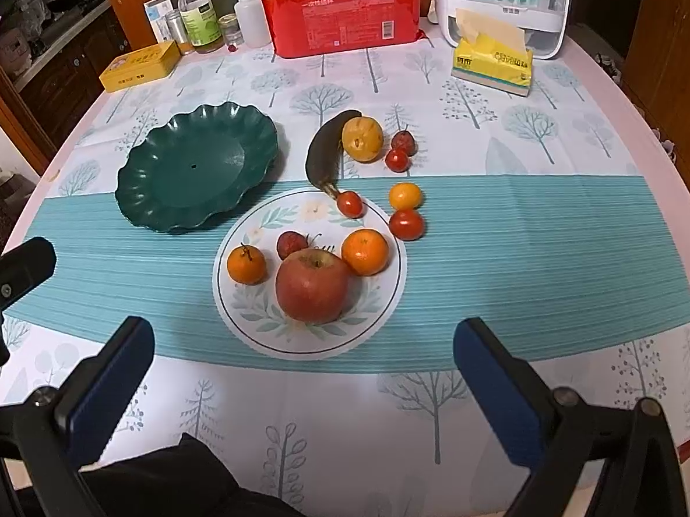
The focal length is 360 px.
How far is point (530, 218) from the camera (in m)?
0.35
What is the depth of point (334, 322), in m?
0.32
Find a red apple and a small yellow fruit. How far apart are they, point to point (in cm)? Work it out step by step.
Red apple: at (310, 276), depth ≈ 30.0 cm
Small yellow fruit: at (362, 134), depth ≈ 41.0 cm
Gap across the image ≈ 16.1 cm
Depth gap = 41.0 - 30.0 = 11.0 cm
Distance = sqrt(gap across the image^2 + depth gap^2) = sqrt(16.1^2 + 11.0^2) = 19.5 cm
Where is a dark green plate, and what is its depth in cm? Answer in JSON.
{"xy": [193, 168], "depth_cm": 48.2}
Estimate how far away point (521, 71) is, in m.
0.45
